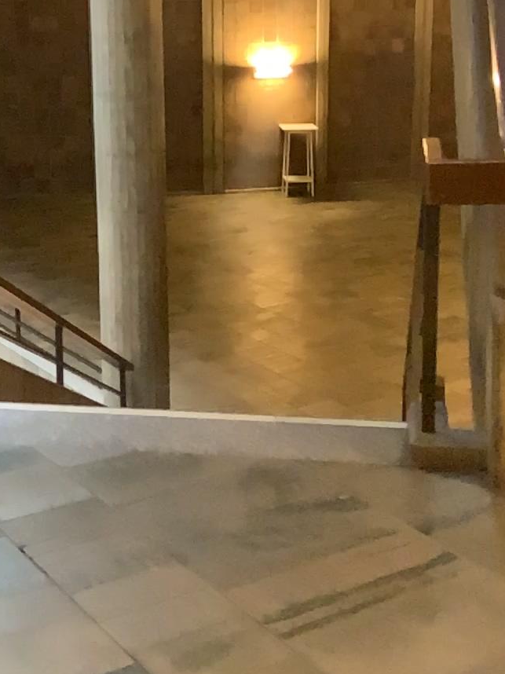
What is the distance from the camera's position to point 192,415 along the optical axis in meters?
4.17

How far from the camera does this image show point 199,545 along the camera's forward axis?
325 cm

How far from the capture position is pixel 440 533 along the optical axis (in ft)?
10.9

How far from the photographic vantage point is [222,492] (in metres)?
3.57

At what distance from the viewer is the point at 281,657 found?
9.04ft

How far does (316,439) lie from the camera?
395 centimetres
